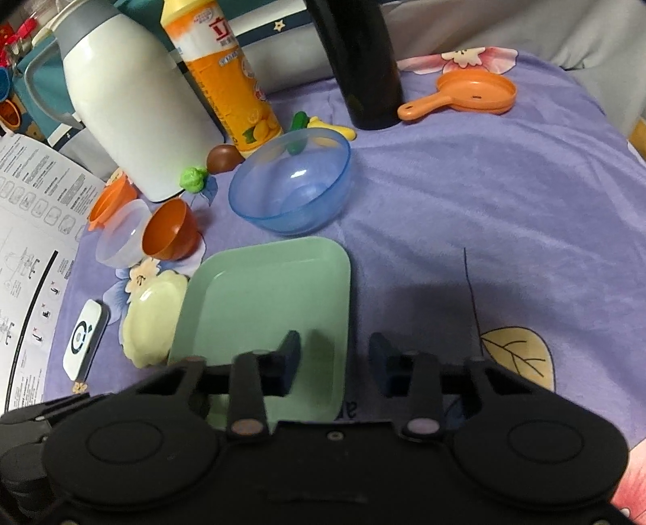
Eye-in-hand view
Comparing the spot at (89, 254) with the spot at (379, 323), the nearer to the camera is the spot at (379, 323).
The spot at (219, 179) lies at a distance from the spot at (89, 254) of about 28.0 centimeters.
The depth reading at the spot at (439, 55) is 29.9 centimeters.
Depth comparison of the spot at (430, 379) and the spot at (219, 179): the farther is the spot at (219, 179).
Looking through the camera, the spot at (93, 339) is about 24.8 centimeters away.
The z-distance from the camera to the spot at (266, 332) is 18.2 centimeters.
